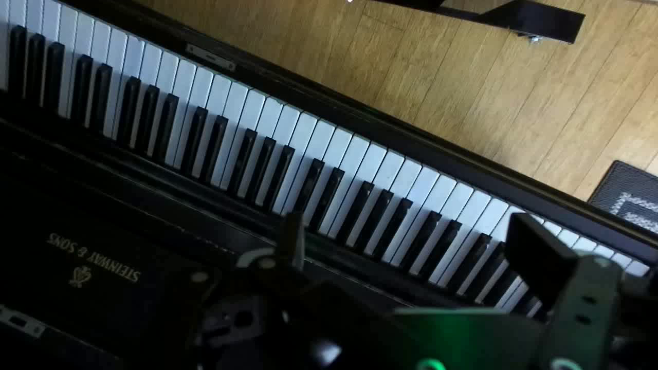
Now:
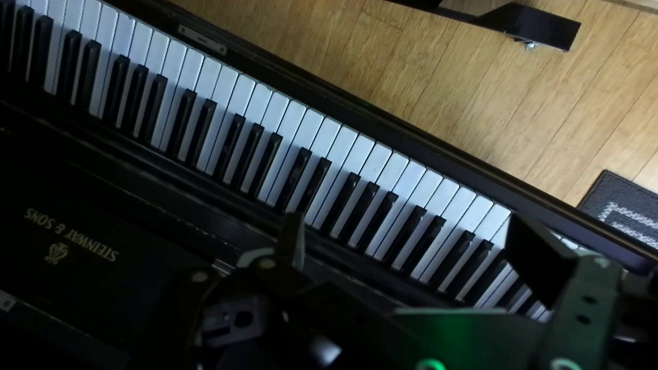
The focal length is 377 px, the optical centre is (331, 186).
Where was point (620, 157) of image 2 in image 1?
[631, 147]
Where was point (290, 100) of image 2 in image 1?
[300, 113]
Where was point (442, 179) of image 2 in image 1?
[456, 182]
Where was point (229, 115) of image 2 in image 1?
[241, 131]
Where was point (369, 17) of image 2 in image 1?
[370, 20]
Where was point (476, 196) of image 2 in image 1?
[491, 198]
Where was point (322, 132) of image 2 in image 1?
[333, 142]
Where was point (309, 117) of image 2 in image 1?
[320, 128]
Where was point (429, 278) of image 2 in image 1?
[447, 282]
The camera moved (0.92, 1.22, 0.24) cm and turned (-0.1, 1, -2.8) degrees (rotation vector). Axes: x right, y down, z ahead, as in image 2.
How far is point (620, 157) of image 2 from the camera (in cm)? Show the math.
Match in image 1: (631, 147)
Lens distortion: small
Corrected for the turn = (631, 147) rotated by (0.1, -1, 2.8) degrees = (622, 161)
Disparity in y = 161 - 157 = 4 px, too small to triangulate
Depth: about 118.5 cm
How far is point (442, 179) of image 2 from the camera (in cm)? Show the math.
Match in image 1: (456, 182)
Lens distortion: small
Corrected for the turn = (456, 182) rotated by (0.1, -1, 2.8) degrees = (449, 187)
Disparity in y = 187 - 179 = 8 px, too small to triangulate
Depth: about 46.9 cm
